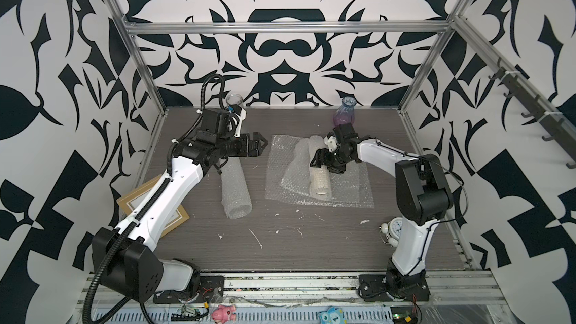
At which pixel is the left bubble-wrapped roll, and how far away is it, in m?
(235, 191), 0.862 m
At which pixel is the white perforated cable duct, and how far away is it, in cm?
(121, 315), 71.5 cm
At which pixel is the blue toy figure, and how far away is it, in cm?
(333, 319), 69.7 cm
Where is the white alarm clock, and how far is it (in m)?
(387, 229), 0.830 m
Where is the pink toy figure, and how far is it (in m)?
(224, 314), 0.694 m
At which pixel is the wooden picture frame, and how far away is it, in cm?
(179, 217), 86.4 cm
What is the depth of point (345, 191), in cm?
94.2
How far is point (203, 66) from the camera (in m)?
1.09
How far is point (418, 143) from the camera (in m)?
1.16
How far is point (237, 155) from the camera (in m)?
0.70
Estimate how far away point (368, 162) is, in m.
0.70
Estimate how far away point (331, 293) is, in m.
0.75
